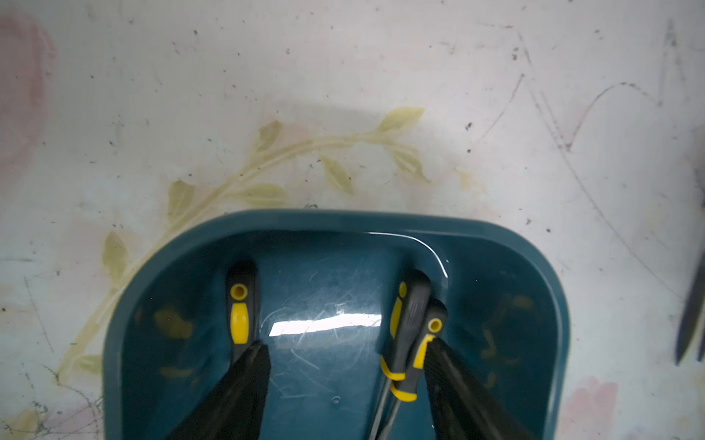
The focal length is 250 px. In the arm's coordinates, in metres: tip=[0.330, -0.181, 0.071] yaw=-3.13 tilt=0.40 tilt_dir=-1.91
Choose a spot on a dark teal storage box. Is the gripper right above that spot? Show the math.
Dark teal storage box: at (331, 259)
Where the gripper would land: (334, 294)
Offset right in the image ≈ -0.002 m
Offset up in the image ≈ 0.021 m
Image right, in the arm's axes = (cos(yaw), sin(yaw)) = (cos(-3.13), sin(-3.13)) = (-1.000, -0.012)
Image up, in the arm's axes = (-sin(yaw), cos(yaw)) = (0.012, -1.000)
Move = offset right × image right + offset up × image up = -0.002 × (-1.000, -0.012) + 0.021 × (0.012, -1.000) = (0.002, -0.021) m
New position = tip + move = (0.330, -0.181) + (0.002, -0.021) = (0.332, -0.202) m
Length of the move = √(0.002² + (-0.021)²) = 0.021 m
Lined up (within 0.02 m)? 0.021 ≥ 0.02, so no
